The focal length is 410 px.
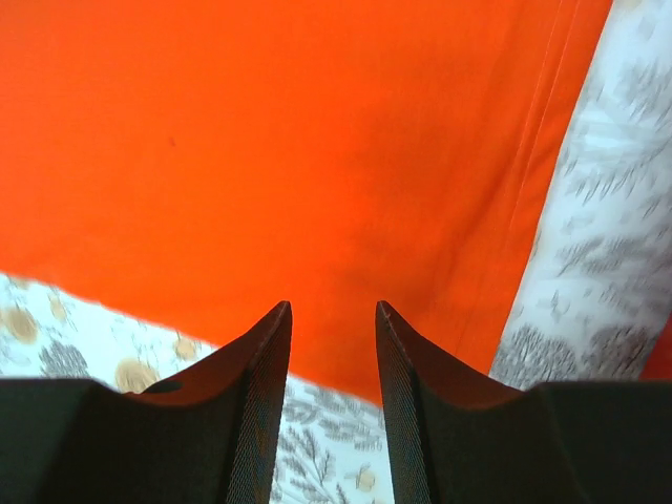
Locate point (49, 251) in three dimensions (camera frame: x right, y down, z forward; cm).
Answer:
(-19.0, -0.3, 27.0)

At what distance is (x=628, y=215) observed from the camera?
6.68 inches

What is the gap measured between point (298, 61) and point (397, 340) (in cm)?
14.6

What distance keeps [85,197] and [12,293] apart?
0.110 metres

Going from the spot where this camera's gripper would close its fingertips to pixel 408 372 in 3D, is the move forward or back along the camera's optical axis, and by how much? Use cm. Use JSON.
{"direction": "back", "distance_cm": 6.5}

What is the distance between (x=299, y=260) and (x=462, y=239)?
3.27 inches

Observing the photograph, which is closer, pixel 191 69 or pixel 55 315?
pixel 191 69

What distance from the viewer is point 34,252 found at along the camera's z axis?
0.275 metres

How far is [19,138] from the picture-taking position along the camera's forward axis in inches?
9.99

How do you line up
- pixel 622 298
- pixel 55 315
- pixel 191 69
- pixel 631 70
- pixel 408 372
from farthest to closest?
pixel 55 315 → pixel 191 69 → pixel 622 298 → pixel 631 70 → pixel 408 372

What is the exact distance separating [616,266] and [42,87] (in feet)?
1.038

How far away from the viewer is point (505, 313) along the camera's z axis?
0.193m

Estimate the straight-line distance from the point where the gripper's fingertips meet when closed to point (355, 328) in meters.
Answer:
0.073

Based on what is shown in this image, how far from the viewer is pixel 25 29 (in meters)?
0.232

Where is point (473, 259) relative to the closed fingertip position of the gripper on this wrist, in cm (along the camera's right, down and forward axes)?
(6.5, -1.8, 4.2)

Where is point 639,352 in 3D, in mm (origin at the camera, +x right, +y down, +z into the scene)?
(135, 42, 181)

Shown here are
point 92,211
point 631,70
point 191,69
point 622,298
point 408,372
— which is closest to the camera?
point 408,372

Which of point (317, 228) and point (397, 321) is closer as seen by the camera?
point (397, 321)

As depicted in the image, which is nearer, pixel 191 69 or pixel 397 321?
pixel 397 321

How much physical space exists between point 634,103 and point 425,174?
0.277 feet

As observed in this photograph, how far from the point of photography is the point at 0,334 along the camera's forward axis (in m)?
0.308

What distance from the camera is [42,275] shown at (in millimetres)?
278

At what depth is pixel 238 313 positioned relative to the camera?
0.238m

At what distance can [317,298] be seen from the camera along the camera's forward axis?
0.724 ft

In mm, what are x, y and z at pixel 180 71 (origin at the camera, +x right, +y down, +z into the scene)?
(-80, -95, 210)

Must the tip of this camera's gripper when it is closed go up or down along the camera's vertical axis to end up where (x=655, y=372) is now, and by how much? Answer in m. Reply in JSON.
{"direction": "down", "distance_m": 0.029}

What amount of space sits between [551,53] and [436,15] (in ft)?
0.161
